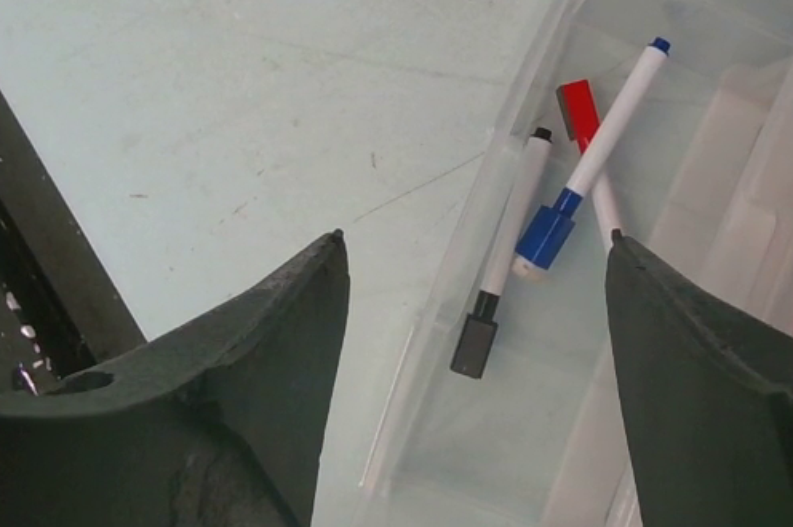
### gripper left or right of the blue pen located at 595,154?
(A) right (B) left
B

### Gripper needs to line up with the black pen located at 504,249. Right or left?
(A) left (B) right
B

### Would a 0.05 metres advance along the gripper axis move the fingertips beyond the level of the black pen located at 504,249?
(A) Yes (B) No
B

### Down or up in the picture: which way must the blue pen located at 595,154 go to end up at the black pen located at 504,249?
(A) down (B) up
A

